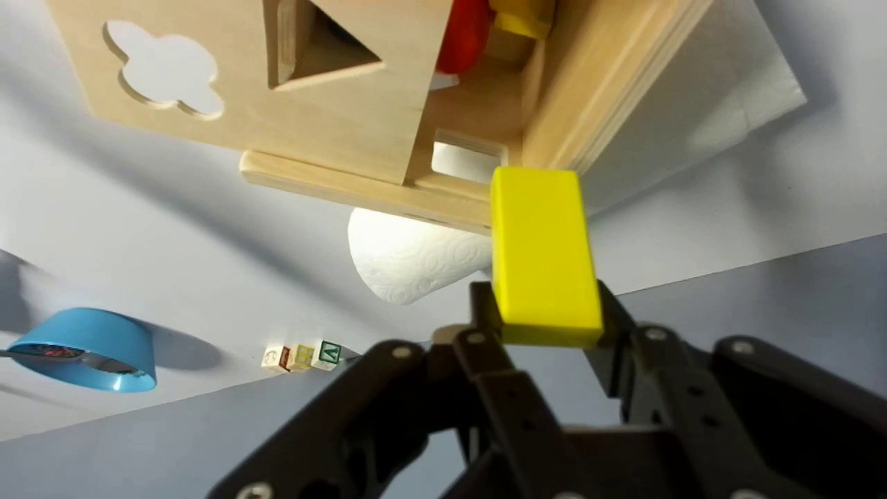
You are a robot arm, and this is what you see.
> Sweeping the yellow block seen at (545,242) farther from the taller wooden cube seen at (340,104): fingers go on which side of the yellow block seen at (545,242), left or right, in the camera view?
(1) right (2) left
(2) left
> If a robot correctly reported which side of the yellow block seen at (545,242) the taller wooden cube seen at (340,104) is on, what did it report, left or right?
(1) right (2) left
(2) left
